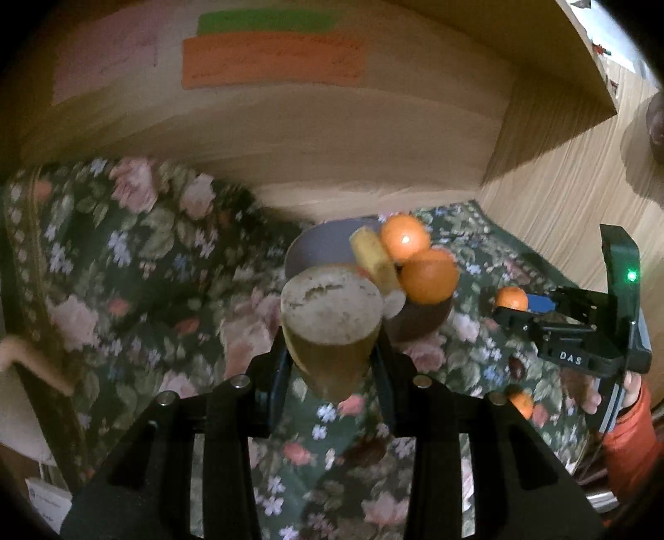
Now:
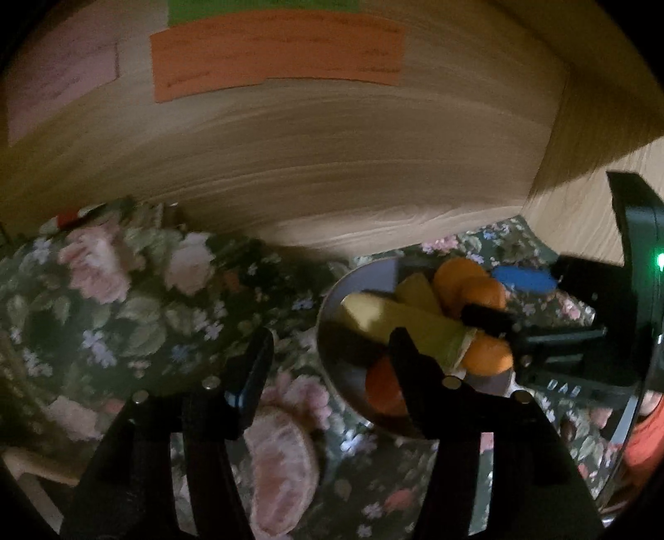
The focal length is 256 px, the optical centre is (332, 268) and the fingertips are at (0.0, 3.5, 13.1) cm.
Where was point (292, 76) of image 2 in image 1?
[281, 78]
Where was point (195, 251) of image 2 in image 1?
[202, 188]
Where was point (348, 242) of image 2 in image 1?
[316, 207]
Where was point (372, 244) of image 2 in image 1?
[335, 210]
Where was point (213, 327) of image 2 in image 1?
[207, 246]
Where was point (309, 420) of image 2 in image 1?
[275, 328]
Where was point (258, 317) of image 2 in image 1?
[240, 251]
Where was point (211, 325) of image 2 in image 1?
[206, 244]
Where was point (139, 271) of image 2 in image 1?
[163, 192]
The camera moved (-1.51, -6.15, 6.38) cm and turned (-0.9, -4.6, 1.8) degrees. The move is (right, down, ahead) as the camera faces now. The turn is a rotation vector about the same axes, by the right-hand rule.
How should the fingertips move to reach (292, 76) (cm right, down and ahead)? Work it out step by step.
Same point in image 1: (281, 78)
Lens distortion: too large to triangulate
Depth ≈ 16.2 cm
Right of the camera ≈ -3.2 cm
Down from the camera ≈ -15.5 cm
Offset = (right, down, depth) - fingertips = (-3.2, -15.5, 16.2) - (0.0, 3.5, 13.1) = (-3.2, -19.0, 3.1) cm
Between the fingers? no
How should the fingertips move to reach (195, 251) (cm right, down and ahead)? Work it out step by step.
Same point in image 1: (202, 188)
Lens distortion: too large to triangulate
Depth ≈ 14.9 cm
Right of the camera ≈ -8.9 cm
Down from the camera ≈ -1.1 cm
Offset = (right, down, depth) - fingertips = (-8.9, -1.1, 14.9) - (0.0, 3.5, 13.1) = (-8.9, -4.6, 1.8) cm
Between the fingers? no
